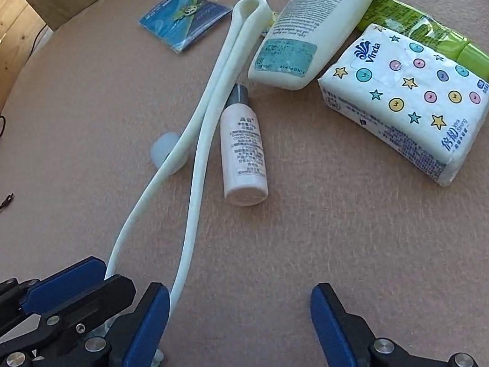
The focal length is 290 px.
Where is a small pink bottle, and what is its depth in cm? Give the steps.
Pixel: (243, 146)
Edge pixels: (220, 147), (262, 142)
Apparent size = sqrt((262 - 220)**2 + (147 - 142)**2) = 42 px
Physical size ~ 2.1 cm
Depth = focal length * physical size / apparent size = 290 * 2.1 / 42 = 14.5 cm
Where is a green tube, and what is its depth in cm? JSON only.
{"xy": [424, 25], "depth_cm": 11.4}
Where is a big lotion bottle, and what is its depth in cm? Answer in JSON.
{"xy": [312, 25], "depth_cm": 11.7}
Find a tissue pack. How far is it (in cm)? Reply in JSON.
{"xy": [410, 99], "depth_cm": 9.8}
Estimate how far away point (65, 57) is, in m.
0.323
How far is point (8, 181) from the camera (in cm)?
29.1
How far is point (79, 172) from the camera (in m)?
0.216
